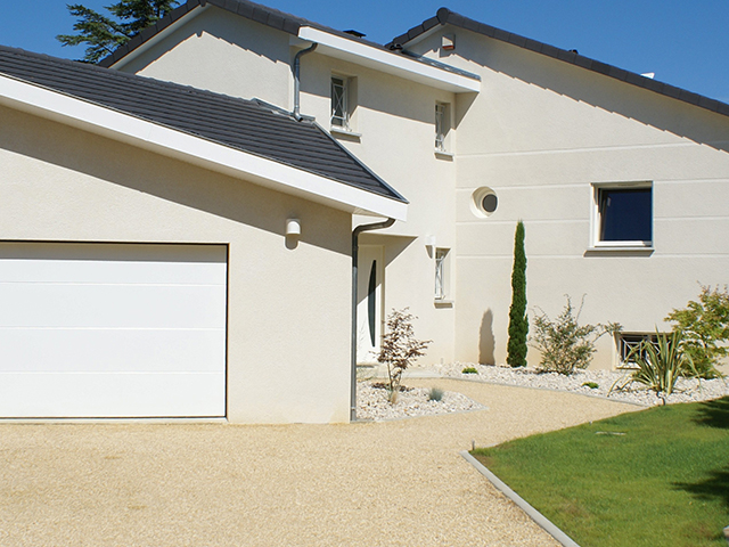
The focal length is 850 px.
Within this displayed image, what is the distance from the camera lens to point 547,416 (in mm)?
11380

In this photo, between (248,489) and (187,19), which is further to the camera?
(187,19)

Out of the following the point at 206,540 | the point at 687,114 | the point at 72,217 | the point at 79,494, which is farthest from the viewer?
the point at 687,114

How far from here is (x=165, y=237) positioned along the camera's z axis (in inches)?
384

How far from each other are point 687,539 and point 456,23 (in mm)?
13696

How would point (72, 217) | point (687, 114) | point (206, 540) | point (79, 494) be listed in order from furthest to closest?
point (687, 114)
point (72, 217)
point (79, 494)
point (206, 540)

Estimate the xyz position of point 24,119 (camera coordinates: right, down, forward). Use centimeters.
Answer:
(-383, -174, 945)

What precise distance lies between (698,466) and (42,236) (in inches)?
284

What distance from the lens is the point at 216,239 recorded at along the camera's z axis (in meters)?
9.84

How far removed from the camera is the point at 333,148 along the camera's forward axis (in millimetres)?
11615

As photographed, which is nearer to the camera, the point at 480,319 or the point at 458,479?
the point at 458,479

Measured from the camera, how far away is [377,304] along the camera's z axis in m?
15.8

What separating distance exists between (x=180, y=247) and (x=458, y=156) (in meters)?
9.01

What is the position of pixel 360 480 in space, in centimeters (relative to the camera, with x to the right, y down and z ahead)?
(-4, 181, 748)

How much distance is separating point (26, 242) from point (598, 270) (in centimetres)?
1078

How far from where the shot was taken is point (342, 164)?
10.9 meters

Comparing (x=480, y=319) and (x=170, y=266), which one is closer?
(x=170, y=266)

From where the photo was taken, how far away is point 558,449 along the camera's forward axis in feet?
29.1

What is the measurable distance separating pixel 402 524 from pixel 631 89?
12.3 meters

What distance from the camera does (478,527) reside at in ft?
20.5

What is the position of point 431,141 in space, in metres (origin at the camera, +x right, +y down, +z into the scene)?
(1.30, -2.59, 16.94)

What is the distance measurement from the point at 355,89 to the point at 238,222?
20.5 feet

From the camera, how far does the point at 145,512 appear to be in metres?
6.28
